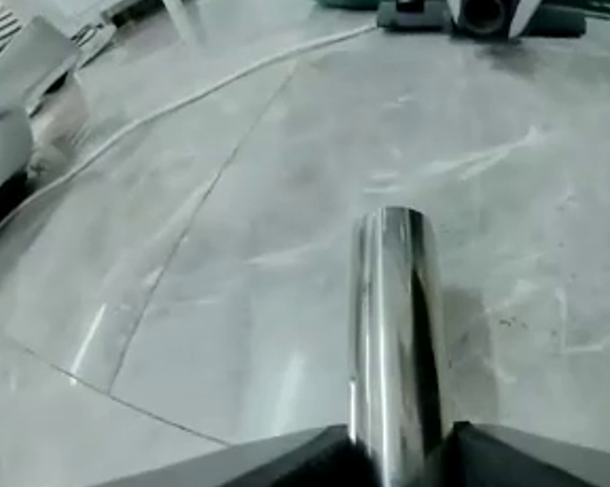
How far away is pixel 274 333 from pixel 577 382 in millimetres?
148

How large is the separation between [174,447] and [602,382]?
0.683 ft

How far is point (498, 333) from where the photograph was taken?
12.3 centimetres

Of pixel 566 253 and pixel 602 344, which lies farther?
pixel 566 253

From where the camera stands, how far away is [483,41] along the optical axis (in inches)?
11.78

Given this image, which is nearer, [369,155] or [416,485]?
[416,485]

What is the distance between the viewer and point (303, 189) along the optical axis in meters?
0.23

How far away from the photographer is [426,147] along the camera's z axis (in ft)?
0.70

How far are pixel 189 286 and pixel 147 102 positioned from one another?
41.0 cm

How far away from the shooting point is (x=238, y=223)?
0.23 m

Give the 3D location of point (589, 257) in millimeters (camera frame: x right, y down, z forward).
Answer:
(146, 5, 123)

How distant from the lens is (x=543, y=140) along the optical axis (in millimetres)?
183

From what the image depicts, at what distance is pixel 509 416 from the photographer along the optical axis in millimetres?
100

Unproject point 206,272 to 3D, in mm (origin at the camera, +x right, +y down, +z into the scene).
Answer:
(-64, 18, 212)

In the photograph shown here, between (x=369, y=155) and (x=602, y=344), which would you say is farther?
(x=369, y=155)

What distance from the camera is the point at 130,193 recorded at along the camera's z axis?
0.32 metres

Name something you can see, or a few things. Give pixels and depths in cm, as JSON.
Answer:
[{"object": "chrome wand", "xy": [395, 318], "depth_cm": 9.9}]

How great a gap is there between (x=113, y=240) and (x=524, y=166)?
0.33 metres
